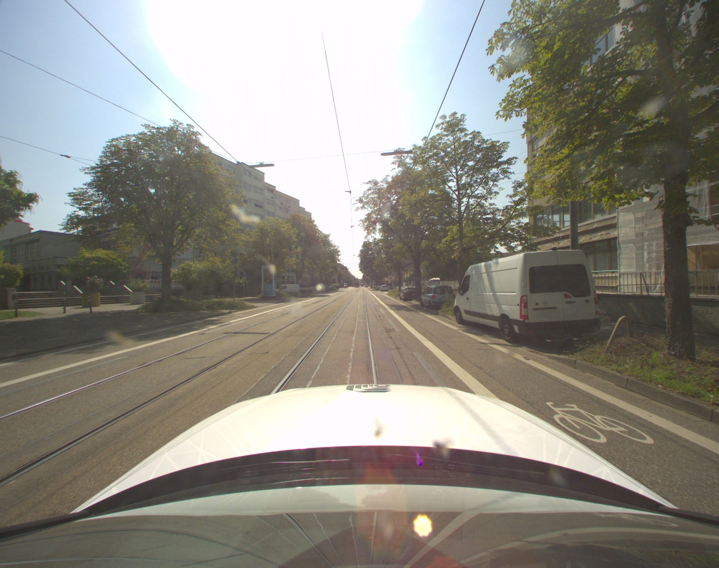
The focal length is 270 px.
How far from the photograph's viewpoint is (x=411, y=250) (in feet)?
79.1

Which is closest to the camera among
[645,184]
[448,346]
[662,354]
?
[662,354]

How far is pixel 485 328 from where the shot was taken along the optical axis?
10129 mm

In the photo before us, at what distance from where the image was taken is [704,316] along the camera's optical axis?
7.13m

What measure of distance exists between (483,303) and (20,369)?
1136 cm

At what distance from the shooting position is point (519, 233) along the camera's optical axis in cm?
1262

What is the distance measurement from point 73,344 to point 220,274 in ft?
69.2

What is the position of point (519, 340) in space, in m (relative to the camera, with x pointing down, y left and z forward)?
(1.66, -4.51, 7.81)

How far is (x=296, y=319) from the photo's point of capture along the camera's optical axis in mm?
12270

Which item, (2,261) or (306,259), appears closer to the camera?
(2,261)

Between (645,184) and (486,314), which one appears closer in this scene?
(645,184)

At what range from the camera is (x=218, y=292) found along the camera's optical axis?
107 feet

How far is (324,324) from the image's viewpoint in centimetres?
1051

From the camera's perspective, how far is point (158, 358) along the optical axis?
5835 millimetres

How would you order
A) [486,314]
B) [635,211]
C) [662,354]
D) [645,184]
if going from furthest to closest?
[635,211] → [486,314] → [645,184] → [662,354]

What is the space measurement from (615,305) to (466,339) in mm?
6343

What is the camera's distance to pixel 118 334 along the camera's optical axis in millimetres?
9078

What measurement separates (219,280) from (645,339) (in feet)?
104

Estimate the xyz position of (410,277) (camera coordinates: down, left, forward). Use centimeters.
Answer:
(-131, -1252, 7334)

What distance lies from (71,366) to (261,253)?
92.0 ft

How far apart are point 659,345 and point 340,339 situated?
21.7 ft

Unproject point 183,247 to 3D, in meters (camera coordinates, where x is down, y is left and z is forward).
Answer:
(-2.19, 11.53, 17.10)

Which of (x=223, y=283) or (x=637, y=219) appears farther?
(x=223, y=283)
